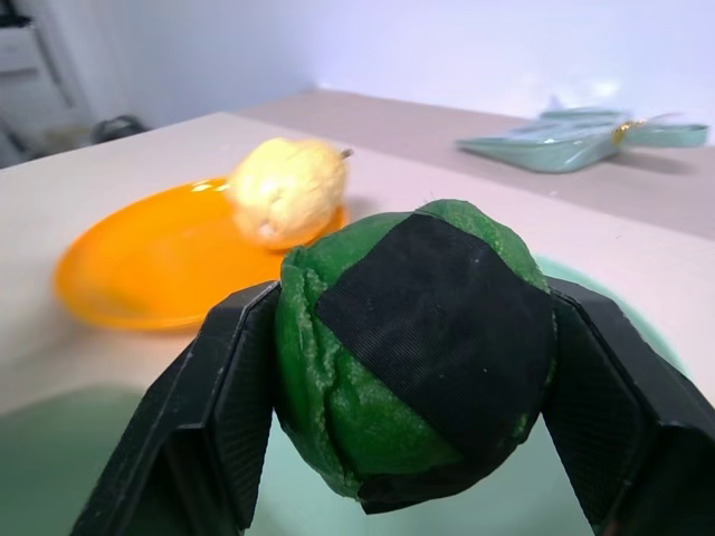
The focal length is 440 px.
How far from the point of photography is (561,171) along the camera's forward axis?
388 millimetres

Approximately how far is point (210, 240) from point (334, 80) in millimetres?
521

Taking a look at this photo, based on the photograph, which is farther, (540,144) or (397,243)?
(540,144)

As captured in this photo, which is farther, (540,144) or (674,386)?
(540,144)

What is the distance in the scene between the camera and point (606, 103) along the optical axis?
463 millimetres

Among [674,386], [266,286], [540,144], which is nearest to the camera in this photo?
[674,386]

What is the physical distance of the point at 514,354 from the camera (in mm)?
70

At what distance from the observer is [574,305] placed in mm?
77

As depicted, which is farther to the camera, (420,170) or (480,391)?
(420,170)

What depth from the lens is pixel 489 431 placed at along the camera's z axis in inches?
2.59

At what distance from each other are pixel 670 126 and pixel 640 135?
0.024m

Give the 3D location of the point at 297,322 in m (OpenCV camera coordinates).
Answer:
(-0.009, 0.009, 0.073)

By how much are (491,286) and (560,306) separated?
0.054ft

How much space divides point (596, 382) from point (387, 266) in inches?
1.45

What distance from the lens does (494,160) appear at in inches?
16.75

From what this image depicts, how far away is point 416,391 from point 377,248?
2.6 centimetres

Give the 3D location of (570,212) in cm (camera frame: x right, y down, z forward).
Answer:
(16.2, -4.1, 32.6)

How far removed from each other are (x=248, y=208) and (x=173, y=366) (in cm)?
23.3

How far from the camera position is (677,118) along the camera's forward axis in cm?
42.5

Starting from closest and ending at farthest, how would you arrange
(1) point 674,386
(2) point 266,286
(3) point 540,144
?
(1) point 674,386, (2) point 266,286, (3) point 540,144

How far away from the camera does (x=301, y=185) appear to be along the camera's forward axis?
287 millimetres

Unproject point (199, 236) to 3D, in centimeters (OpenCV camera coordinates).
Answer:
(-12.0, -2.5, 34.7)

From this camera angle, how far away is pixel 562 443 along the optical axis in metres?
0.077
